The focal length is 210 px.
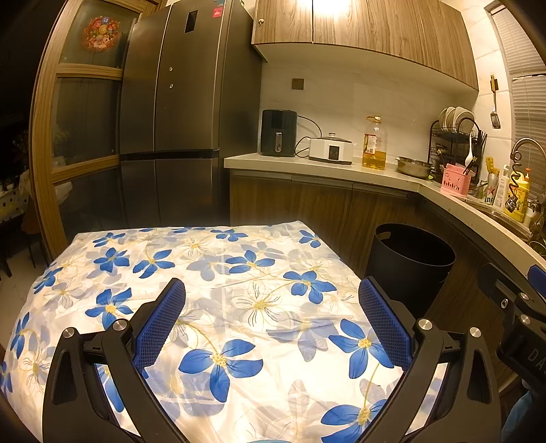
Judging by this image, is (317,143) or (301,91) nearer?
(317,143)

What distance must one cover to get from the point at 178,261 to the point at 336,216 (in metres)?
0.787

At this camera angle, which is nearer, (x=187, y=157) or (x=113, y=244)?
(x=113, y=244)

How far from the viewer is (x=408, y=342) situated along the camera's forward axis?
5.5cm

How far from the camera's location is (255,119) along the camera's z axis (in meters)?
1.325

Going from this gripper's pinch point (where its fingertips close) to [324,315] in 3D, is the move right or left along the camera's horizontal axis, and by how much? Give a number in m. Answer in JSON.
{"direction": "right", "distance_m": 0.085}

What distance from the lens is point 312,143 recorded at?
116.2 cm

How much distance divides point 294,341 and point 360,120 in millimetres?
1461

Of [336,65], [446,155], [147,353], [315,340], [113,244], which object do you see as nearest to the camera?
[147,353]

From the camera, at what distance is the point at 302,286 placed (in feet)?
1.225

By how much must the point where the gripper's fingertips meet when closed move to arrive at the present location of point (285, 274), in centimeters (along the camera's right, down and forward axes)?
(2.7, 6.6, 27.3)

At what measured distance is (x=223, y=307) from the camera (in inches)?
12.11

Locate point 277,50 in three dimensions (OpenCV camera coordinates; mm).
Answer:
(38, -1099, 1012)

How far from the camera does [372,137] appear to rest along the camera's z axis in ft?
3.614

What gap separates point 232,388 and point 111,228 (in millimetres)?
1453

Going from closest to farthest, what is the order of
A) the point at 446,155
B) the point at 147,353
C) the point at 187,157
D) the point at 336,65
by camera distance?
the point at 147,353 → the point at 187,157 → the point at 446,155 → the point at 336,65

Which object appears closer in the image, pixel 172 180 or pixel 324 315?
pixel 324 315

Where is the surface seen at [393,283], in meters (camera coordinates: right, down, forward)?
(0.254, 0.126, 0.375)

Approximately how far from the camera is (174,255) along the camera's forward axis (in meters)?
0.428

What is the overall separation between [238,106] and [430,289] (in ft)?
3.848

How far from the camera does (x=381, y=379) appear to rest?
192mm

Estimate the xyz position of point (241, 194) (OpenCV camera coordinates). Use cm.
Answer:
(-15.4, -14.6, 106.8)

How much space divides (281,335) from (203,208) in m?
0.839

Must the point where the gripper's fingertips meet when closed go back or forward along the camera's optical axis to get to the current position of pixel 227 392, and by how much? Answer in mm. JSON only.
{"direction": "forward", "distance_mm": 48}

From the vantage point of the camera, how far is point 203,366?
20.6cm

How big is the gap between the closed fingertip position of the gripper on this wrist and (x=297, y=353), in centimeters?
18.2

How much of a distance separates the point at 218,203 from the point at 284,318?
2.701ft
